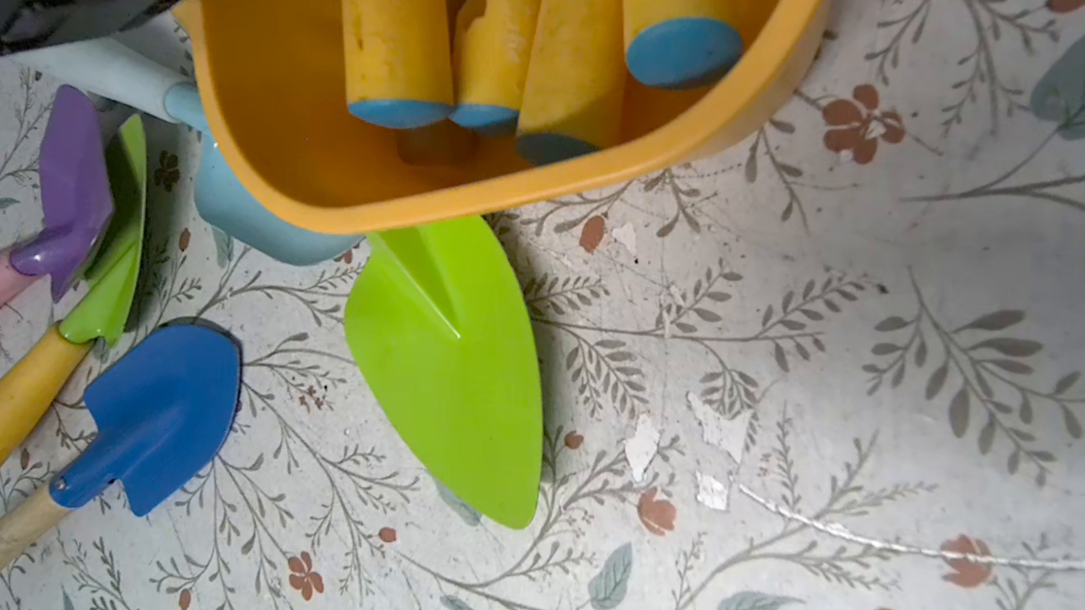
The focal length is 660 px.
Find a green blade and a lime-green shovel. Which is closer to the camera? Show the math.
Green blade: pixel (97, 320), depth ≈ 29.5 cm
Lime-green shovel: pixel (441, 337), depth ≈ 22.6 cm
Comparison: 22.6 < 29.5
Closer to the camera: lime-green shovel
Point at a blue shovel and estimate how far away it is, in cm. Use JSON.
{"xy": [162, 401], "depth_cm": 28.3}
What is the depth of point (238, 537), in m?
0.276
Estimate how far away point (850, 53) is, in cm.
16.9
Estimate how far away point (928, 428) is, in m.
0.165
